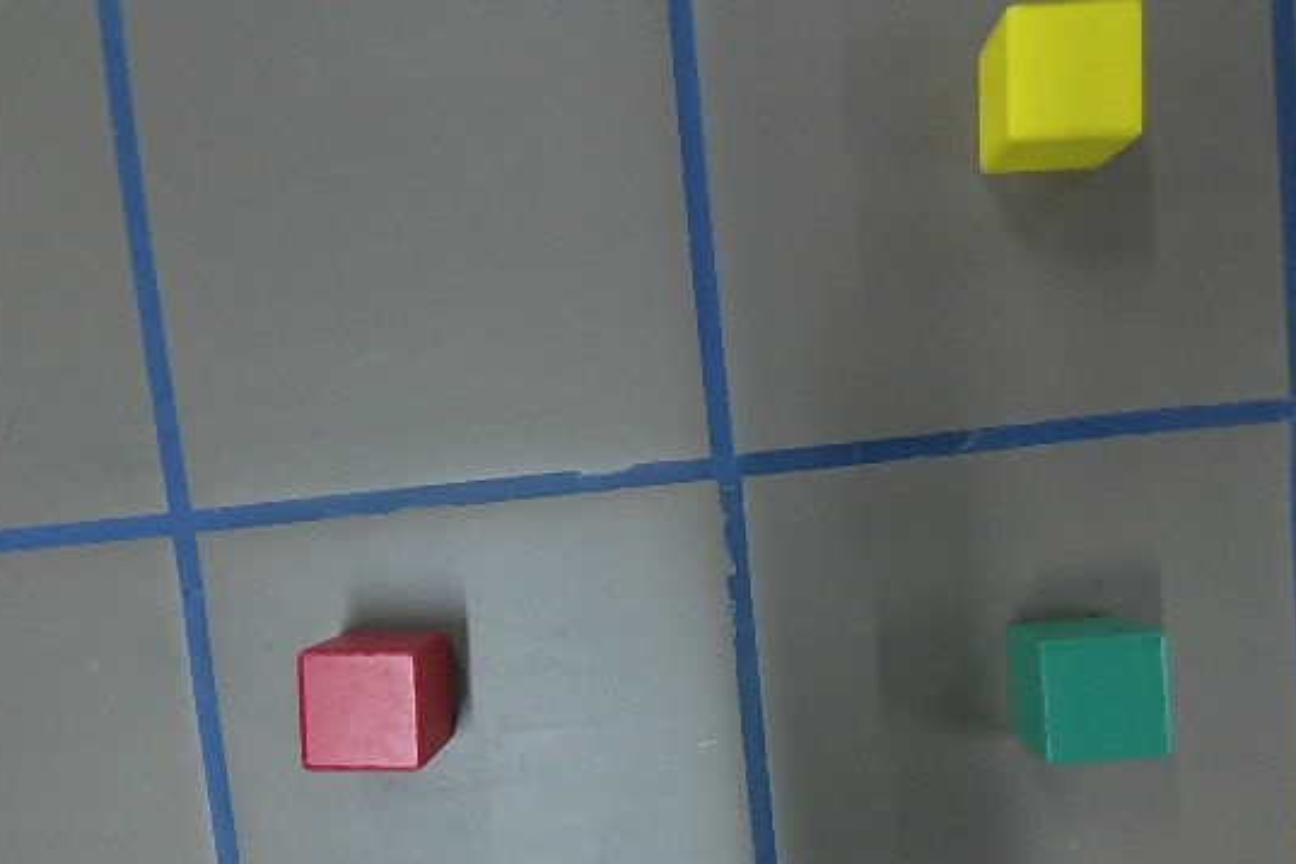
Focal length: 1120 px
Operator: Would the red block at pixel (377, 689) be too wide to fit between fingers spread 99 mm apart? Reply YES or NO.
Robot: NO
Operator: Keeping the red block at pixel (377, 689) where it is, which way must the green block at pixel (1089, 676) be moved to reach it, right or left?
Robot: left
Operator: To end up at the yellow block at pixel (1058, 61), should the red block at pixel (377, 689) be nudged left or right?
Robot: right
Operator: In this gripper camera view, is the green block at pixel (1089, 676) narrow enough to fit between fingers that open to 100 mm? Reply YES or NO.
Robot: YES
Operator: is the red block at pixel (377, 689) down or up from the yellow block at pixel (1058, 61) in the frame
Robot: down
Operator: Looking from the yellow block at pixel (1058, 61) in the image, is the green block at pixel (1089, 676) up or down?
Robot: down
